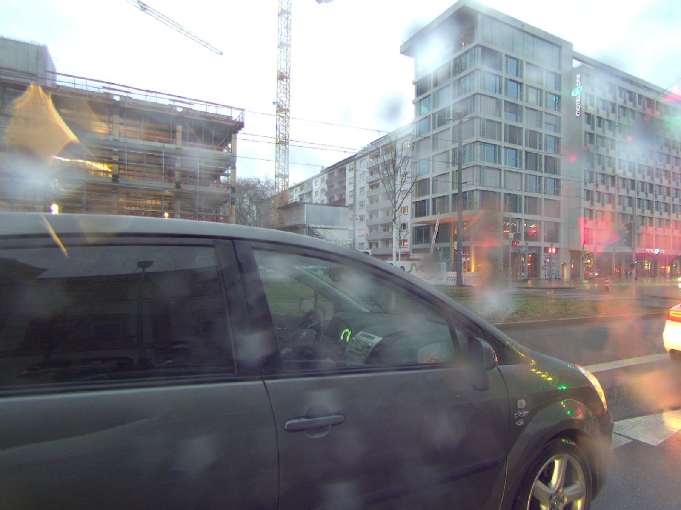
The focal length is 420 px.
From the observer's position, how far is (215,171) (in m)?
43.2

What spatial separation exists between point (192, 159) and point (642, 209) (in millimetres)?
71645

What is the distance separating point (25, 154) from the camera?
37.3m

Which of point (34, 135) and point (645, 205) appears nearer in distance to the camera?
point (34, 135)

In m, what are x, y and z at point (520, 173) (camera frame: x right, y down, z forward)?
(25.55, -11.11, 58.16)

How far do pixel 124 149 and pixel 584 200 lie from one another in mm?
61253

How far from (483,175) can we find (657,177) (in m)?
41.2

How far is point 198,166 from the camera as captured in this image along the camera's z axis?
41.8 meters

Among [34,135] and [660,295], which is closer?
[660,295]

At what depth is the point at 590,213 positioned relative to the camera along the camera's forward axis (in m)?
62.5

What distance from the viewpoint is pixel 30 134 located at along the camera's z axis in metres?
37.5

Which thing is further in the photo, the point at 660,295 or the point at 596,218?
the point at 596,218

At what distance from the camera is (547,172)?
60891mm

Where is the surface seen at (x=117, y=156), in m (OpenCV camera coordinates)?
(-23.40, -10.02, 45.63)

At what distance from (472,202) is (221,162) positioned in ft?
104

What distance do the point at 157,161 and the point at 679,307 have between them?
4947 centimetres

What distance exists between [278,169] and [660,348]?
6524cm

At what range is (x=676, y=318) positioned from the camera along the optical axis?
5.36 metres

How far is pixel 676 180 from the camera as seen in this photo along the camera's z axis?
7450cm

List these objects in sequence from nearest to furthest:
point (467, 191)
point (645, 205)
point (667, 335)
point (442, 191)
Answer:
point (667, 335) < point (467, 191) < point (442, 191) < point (645, 205)

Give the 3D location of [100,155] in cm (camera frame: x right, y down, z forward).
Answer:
(-2475, -990, 4481)

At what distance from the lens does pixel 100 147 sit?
41620 millimetres

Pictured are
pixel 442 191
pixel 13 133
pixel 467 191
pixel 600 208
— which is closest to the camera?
pixel 13 133
